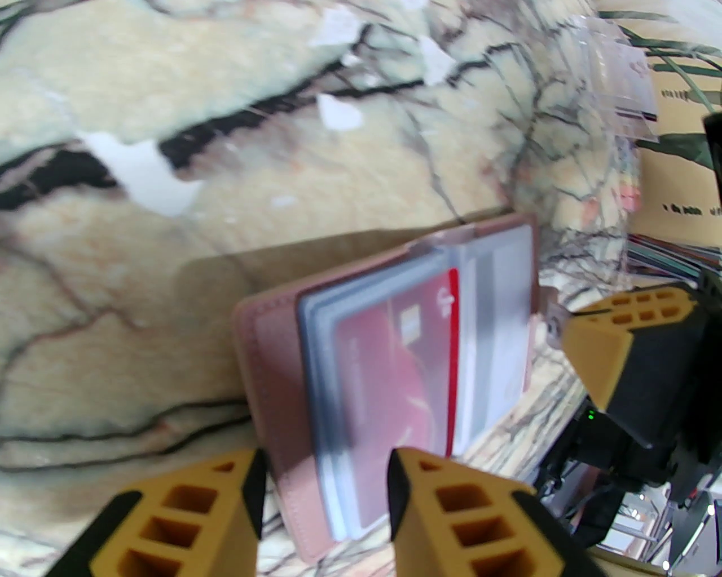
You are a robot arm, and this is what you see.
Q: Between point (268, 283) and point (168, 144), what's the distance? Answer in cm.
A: 4.3cm.
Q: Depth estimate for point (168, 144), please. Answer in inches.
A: 3.0in.
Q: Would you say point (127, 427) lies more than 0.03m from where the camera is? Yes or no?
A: Yes.
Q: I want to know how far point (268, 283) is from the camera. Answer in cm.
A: 9.7cm.
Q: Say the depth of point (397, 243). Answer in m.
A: 0.121m.
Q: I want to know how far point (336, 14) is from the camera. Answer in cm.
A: 9.5cm.
